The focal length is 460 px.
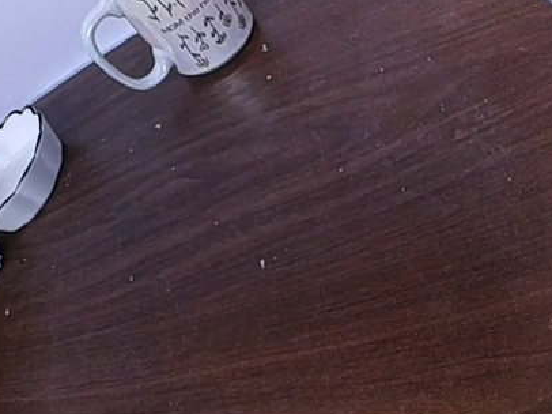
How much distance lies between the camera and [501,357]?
0.655ft

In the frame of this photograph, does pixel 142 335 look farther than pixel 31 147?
No

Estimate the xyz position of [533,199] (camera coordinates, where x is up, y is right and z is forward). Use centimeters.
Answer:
(0.4, 14.0, 22.5)

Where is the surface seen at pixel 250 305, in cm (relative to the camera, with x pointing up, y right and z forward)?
(-5.9, -1.5, 27.1)

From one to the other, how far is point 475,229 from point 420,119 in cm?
8.1

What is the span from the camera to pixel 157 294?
30.5 centimetres

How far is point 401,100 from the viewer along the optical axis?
28.9 centimetres

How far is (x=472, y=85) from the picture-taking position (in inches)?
10.63

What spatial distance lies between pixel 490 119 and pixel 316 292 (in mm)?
146

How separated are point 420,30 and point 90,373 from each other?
1.125 feet

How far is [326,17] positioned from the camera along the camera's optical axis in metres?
0.353

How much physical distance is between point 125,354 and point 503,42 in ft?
1.091

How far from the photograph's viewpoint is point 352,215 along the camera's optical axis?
0.883 ft

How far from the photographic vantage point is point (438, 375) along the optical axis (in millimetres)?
209

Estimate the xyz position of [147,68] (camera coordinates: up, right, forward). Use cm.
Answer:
(13.8, -12.6, 43.2)

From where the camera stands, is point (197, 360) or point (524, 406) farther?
point (197, 360)

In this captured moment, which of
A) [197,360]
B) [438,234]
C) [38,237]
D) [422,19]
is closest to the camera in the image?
[438,234]

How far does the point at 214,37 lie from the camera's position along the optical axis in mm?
347

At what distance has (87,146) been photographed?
420mm

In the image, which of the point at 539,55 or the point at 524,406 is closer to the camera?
the point at 524,406

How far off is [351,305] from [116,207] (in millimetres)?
215

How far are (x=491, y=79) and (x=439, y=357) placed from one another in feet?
0.564

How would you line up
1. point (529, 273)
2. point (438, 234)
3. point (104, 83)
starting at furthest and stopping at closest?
point (104, 83)
point (438, 234)
point (529, 273)
